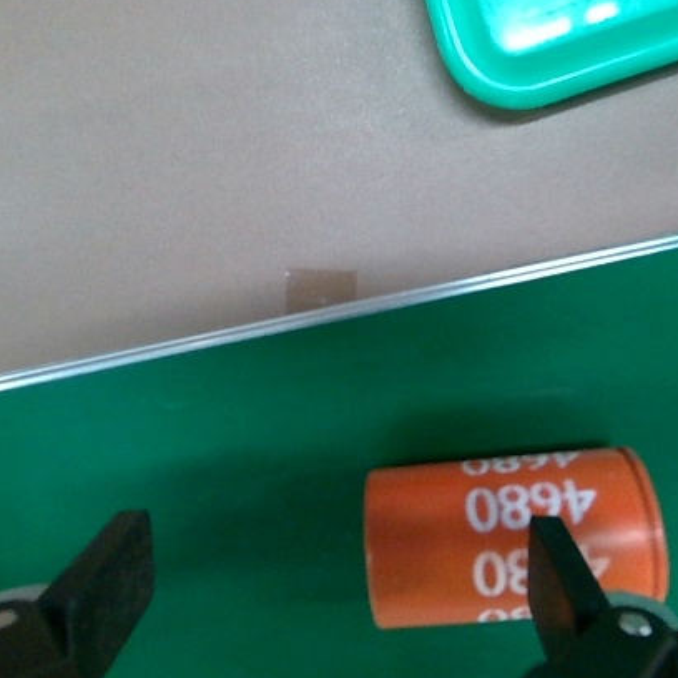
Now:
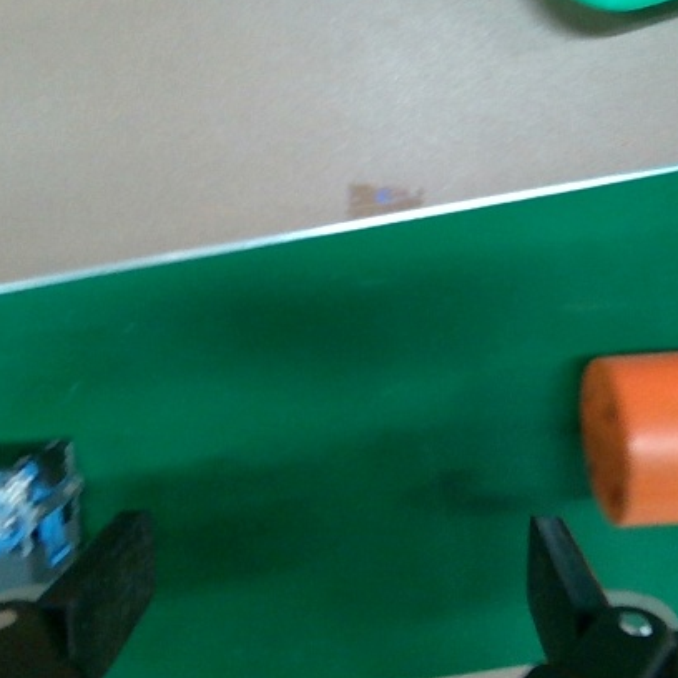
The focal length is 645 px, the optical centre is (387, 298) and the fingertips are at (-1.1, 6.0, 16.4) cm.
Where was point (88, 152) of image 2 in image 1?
[48, 245]
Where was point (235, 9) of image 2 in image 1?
[174, 111]
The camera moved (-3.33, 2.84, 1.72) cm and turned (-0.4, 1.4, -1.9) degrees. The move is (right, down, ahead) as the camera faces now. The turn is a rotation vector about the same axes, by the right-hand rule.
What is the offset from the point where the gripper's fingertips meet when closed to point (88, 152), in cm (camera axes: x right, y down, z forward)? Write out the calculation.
Match in image 1: (48, 245)
Lens distortion: small
Without the rotation = (48, 245) rotated by (0.4, -1.4, 1.9) degrees = (29, 228)
Shift in y = 228 - 152 = 76 px
Pixels from centre = 228 - 298 = -70 px
Depth = (focal length * move down - pixels from centre * move ahead) / shift = (645 * 2.84 - (-70) * 1.72) / 76 = (1831.8 - (-120.4)) / 76 = 1952.2 / 76 = 25.7 cm
Right of the camera = (x - centre x) * depth / focal length = (88 - 387) * 25.7 / 645 = -11.9 cm
Down from the camera = (y - centre y) * depth / focal length = (152 - 298) * 25.7 / 645 = -5.8 cm
From the fingertips = (right, down, depth) - fingertips = (-11.9, -5.8, 25.7) - (-1.1, 6.0, 16.4) = (-10.8, -11.8, 9.3) cm
Would closing now pinch that exact spot? no
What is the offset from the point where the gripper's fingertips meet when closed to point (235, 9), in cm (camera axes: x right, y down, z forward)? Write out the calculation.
Match in image 1: (174, 111)
Lens distortion: small
Without the rotation = (174, 111) rotated by (0.4, -1.4, 1.9) degrees = (162, 97)
Shift in y = 97 - 9 = 88 px
Pixels from centre = 97 - 298 = -201 px
Depth = (focal length * move down - pixels from centre * move ahead) / shift = (645 * 2.84 - (-201) * 1.72) / 88 = (1831.8 - (-345.72)) / 88 = 2177.52 / 88 = 24.7 cm
Right of the camera = (x - centre x) * depth / focal length = (235 - 387) * 24.7 / 645 = -5.8 cm
Down from the camera = (y - centre y) * depth / focal length = (9 - 298) * 24.7 / 645 = -11.1 cm
From the fingertips = (right, down, depth) - fingertips = (-5.8, -11.1, 24.7) - (-1.1, 6.0, 16.4) = (-4.7, -17.1, 8.3) cm
Would closing now pinch that exact spot? no
